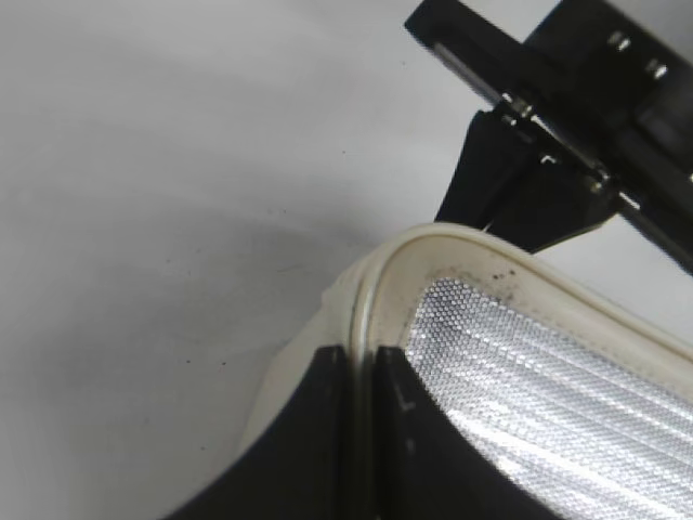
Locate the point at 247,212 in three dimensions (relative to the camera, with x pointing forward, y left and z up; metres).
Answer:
(0.245, 0.047, 0.015)

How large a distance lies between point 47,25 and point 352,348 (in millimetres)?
221

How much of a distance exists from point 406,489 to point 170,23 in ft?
0.819

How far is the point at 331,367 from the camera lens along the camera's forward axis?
0.104 metres

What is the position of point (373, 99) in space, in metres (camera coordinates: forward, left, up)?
(0.276, -0.012, 0.076)

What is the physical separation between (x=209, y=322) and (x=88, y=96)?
0.373 ft

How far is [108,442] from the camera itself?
0.209 metres

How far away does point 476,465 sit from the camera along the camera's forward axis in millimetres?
75

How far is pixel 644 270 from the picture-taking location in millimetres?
311

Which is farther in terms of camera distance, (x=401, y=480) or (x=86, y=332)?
(x=86, y=332)

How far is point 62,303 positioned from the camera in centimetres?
21.6

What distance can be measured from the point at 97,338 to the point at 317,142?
0.132m

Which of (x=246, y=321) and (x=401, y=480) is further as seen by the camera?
(x=246, y=321)

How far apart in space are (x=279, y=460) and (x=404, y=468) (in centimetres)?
1.7

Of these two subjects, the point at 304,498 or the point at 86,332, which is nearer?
the point at 304,498

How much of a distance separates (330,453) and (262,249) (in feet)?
0.564

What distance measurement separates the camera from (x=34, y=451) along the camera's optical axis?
201mm

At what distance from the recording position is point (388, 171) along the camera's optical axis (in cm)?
26.9

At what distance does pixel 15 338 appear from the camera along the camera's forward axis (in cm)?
20.8

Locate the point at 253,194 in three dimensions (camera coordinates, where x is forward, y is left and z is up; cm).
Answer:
(24.8, 4.5, 2.4)

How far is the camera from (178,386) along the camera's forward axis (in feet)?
0.726
